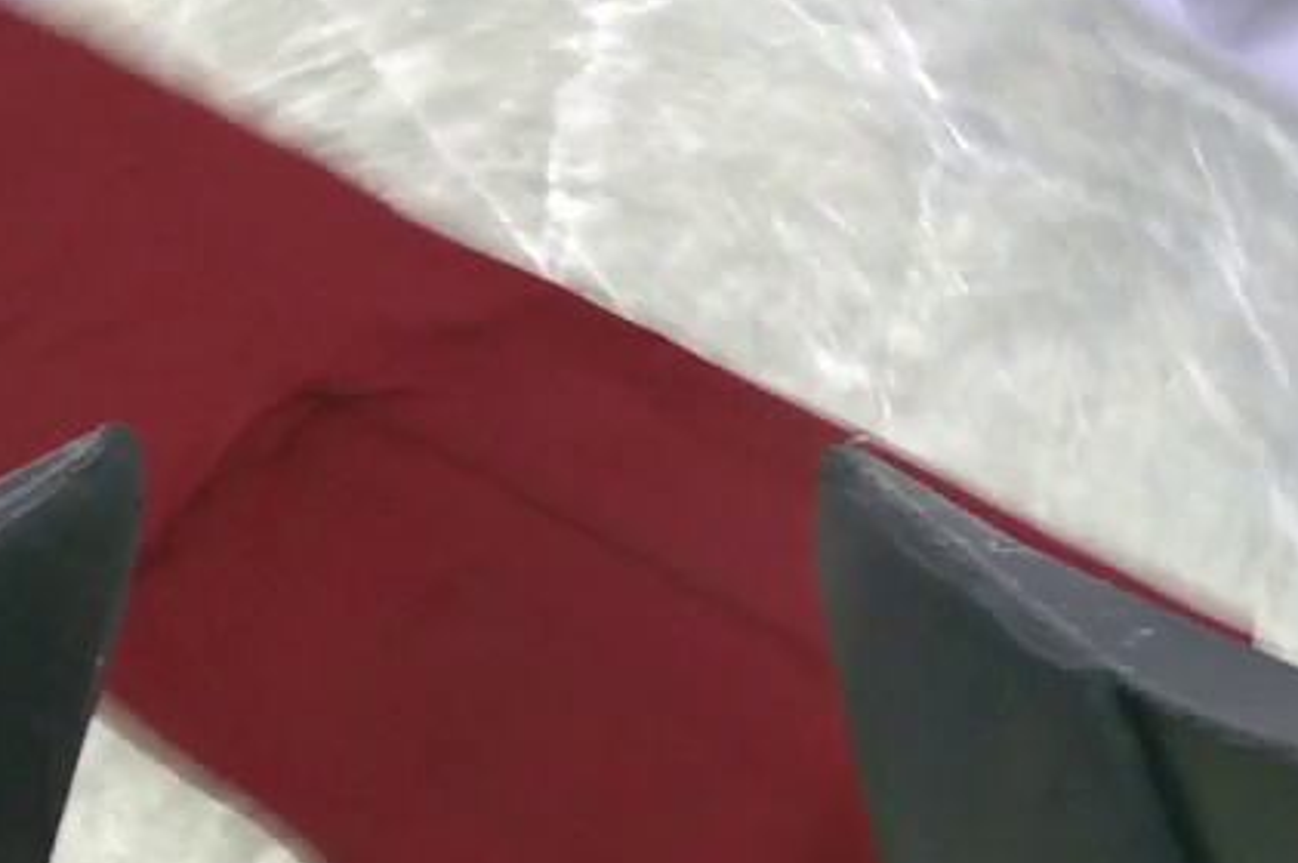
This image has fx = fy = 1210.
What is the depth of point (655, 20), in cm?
64.6
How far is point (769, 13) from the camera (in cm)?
66.0
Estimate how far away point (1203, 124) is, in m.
0.645
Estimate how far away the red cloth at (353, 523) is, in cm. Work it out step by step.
Real size ≈ 23.6 cm
Edges: (182, 753), (536, 279)
Apparent size = √((536 - 182)² + (753 - 279)²) = 592 px
Distance = focal length × real size / apparent size = 1210 × 23.6 / 592 = 48.2 cm
